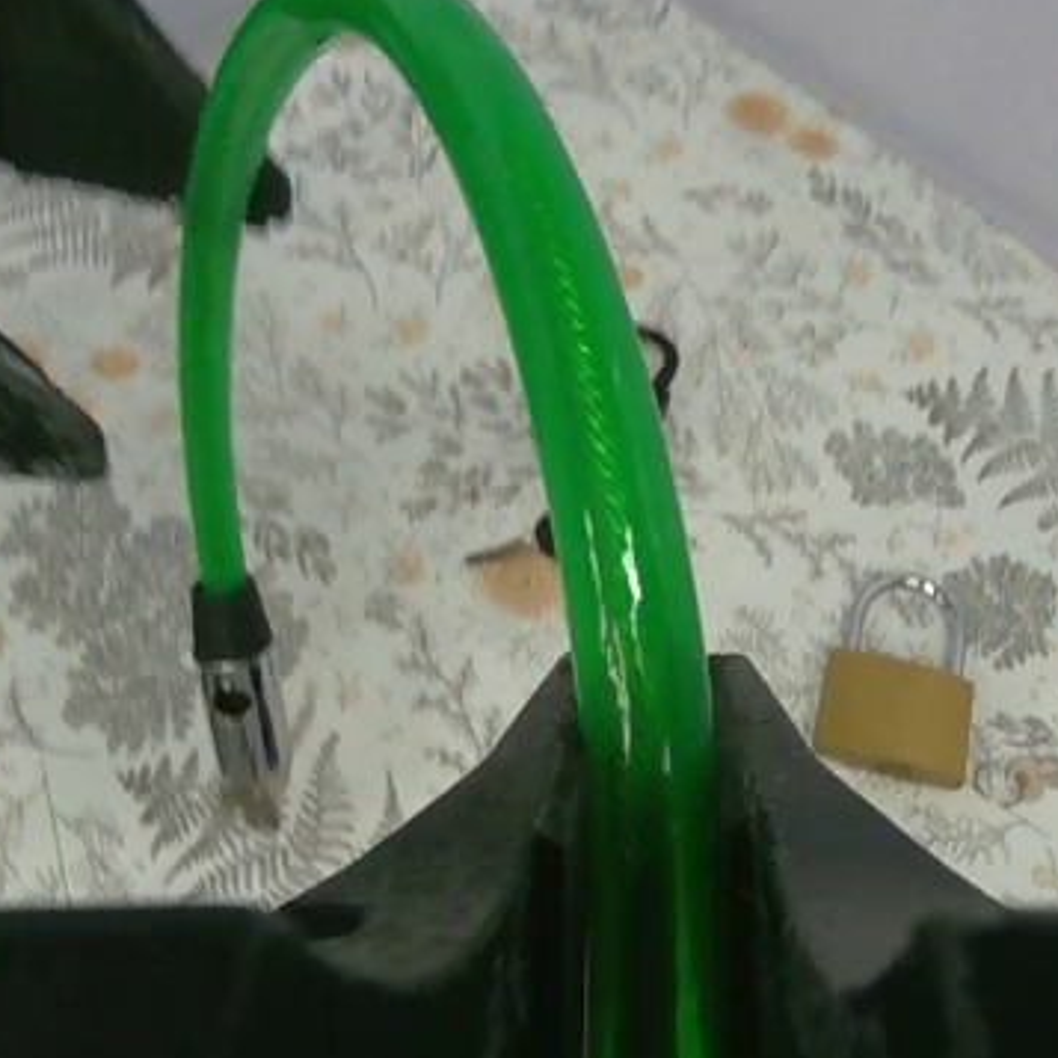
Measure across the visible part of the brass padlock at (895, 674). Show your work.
True size ≈ 6.4 cm
Edge pixels: (829, 663), (969, 688)
Size in pixels = √((969 − 829)² + (688 − 663)²) = 142 px
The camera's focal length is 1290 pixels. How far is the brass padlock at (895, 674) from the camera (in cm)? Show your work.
Distance from the camera = focal length × true size ÷ size in pixels = 1290 × 6.4 ÷ 142 = 58.1 cm
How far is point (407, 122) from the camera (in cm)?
74.6
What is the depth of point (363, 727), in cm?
55.0
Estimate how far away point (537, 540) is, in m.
0.601
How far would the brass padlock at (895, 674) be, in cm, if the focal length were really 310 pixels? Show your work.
Distance from the camera = focal length × true size ÷ size in pixels = 310 × 6.4 ÷ 142 = 14.0 cm
